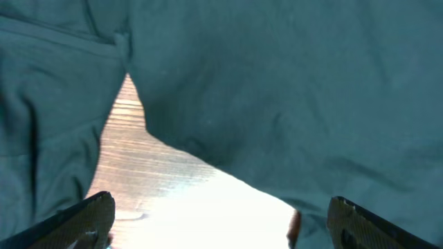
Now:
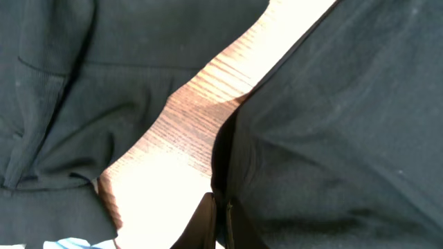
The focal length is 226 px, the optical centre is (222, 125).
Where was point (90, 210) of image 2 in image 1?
hidden
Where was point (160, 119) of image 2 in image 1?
[102, 154]
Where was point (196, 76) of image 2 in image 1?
[110, 118]
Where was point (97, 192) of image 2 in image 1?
hidden
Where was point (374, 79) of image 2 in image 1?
[214, 72]
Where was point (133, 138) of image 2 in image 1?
[89, 174]
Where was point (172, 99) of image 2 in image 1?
[103, 139]
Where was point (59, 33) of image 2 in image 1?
[13, 131]
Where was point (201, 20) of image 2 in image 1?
[91, 87]
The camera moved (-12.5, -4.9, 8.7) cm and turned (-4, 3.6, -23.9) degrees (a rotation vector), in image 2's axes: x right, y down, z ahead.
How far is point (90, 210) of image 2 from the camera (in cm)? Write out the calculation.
Same point in image 1: hidden, so can't triangulate
Depth ≈ 21.4 cm
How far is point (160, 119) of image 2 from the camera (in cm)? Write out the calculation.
Same point in image 1: (102, 154)
Lens distortion: small
With the camera's turn undone = (102, 154) rotated by (4, -3.6, 23.9) degrees = (85, 83)
Shift in x = 85 − 160 = -75 px
Pixels from centre = 85 − 222 = -137 px
Depth = (focal length × move right − pixels from centre × move ahead) / shift = (226 × (-12.5) − (-137) × 8.7) / (-75) = (-2825 − (-1191.9)) / (-75) = -1633.1 / (-75) = 21.8 cm
